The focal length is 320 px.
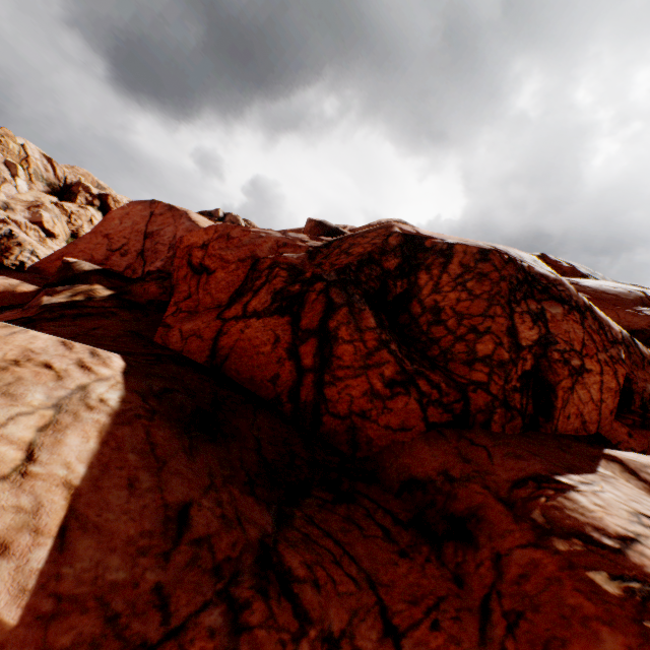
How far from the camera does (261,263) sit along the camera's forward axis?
40.0 ft

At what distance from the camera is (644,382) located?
12.4 metres

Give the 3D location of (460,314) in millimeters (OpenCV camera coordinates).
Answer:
(4185, -329, 10031)

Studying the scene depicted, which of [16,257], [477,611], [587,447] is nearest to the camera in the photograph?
[477,611]

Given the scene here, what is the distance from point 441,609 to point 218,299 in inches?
438

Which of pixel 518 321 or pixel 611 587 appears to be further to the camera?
pixel 518 321

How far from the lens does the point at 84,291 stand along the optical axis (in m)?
14.6

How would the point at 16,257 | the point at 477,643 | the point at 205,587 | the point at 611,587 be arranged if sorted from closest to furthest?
the point at 205,587 < the point at 611,587 < the point at 477,643 < the point at 16,257

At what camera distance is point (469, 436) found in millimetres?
8656

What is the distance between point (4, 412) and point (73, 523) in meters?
1.85

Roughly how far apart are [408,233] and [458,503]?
881 centimetres

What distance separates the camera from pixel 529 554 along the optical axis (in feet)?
18.9

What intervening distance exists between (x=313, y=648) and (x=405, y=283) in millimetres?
9263

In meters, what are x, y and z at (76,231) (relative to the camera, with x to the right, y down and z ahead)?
(-36.25, -13.71, 47.44)

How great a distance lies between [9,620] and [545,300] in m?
12.9

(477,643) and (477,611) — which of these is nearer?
(477,643)

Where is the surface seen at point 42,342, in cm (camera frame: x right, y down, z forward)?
(-500, 31, 574)

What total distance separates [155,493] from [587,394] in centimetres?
1198

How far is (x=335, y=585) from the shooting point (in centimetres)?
533

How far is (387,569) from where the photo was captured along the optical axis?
19.9 feet

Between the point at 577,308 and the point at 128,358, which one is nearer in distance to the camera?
the point at 128,358

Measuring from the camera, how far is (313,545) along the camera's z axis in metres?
5.71

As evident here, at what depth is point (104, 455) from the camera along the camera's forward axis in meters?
4.86
